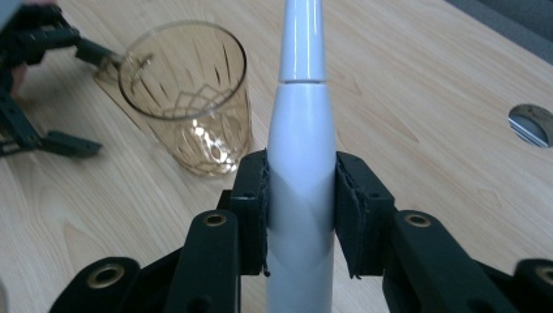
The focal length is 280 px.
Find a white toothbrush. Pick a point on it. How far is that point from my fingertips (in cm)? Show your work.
Where the fingertips would meet: at (298, 172), depth: about 11.2 cm
White toothbrush: at (301, 157), depth: about 8.7 cm
Ahead = object depth - fingertip depth = 8.7 - 11.2 = -2.5 cm
Right of the fingertips: about -0.1 cm
Down from the fingertips: about -0.6 cm
Straight-line distance = sqrt(ahead^2 + right^2 + down^2) = sqrt((-2.5)^2 + (-0.1)^2 + (-0.6)^2) = 2.6 cm
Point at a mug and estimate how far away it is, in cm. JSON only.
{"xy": [189, 98], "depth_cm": 24.1}
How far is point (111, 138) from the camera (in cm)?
26.8
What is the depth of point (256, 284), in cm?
21.1
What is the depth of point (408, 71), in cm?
30.1
